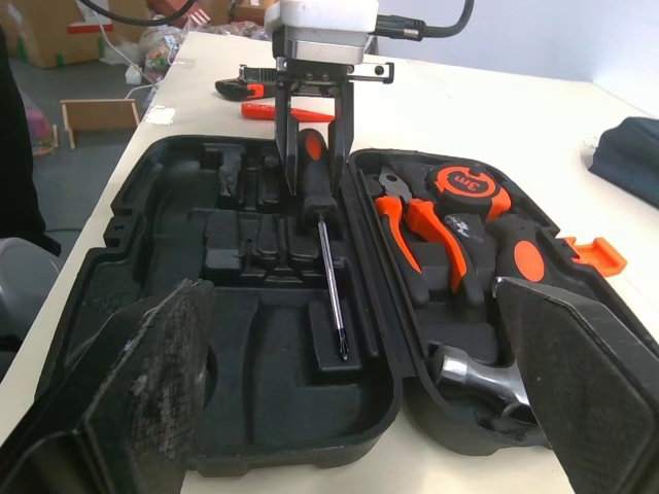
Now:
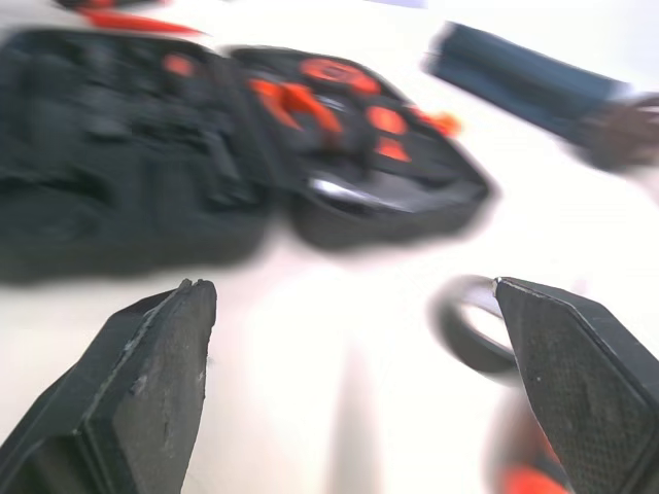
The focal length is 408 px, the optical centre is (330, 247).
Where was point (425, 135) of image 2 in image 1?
[572, 277]
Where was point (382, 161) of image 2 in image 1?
hidden
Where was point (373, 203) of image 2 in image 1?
[502, 393]
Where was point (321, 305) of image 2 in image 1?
out of view
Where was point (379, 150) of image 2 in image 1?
hidden
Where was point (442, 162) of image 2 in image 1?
hidden
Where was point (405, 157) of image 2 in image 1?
hidden
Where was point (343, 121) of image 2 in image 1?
[472, 256]
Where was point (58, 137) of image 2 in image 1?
[180, 268]
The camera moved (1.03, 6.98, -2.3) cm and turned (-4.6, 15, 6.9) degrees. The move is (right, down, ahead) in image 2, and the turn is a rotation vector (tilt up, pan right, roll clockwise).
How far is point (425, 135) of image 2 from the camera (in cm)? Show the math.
Same point in image 1: (572, 277)
Lens distortion: small
Corrected for the turn = (572, 277) rotated by (4.6, -15, -6.9) degrees = (444, 223)
Disparity in y = 223 − 135 = 88 px
Pixels from centre = 223 − 247 = -24 px
Depth = (focal length × move down − pixels from centre × move ahead) ÷ disparity = (408 × 6.98 − (-24) × (-2.3)) ÷ 88 = (2847.84 − 55.2) ÷ 88 = 2792.64 ÷ 88 = 31.7 cm
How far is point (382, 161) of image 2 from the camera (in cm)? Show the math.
Same point in image 1: hidden, so can't triangulate
Estimated depth ≈ 25.7 cm
